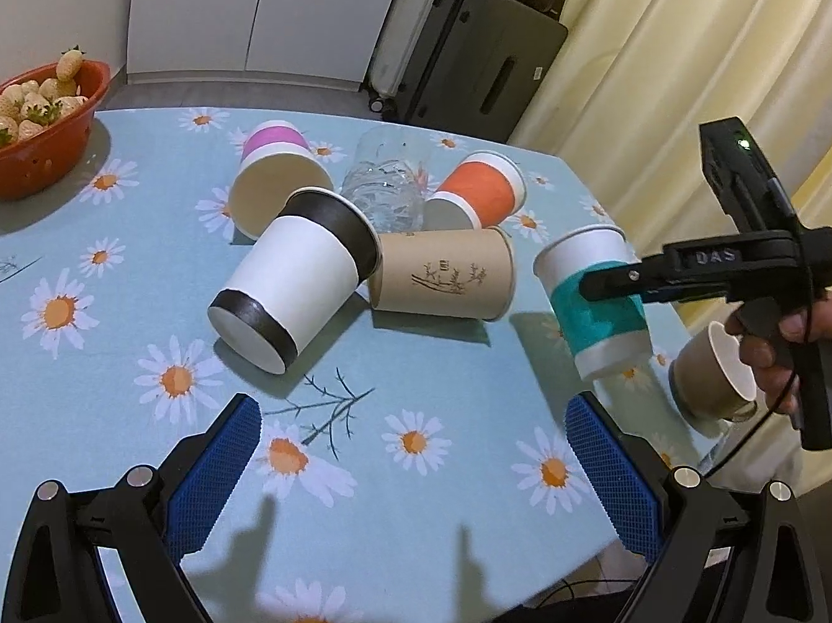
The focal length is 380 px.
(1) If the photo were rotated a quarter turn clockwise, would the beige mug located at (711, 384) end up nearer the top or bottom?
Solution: Bottom.
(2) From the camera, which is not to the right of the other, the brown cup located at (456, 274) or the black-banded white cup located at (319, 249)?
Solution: The black-banded white cup.
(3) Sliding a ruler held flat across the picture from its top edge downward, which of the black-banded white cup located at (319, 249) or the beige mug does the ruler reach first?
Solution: The black-banded white cup.
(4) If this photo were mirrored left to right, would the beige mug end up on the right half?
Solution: No.
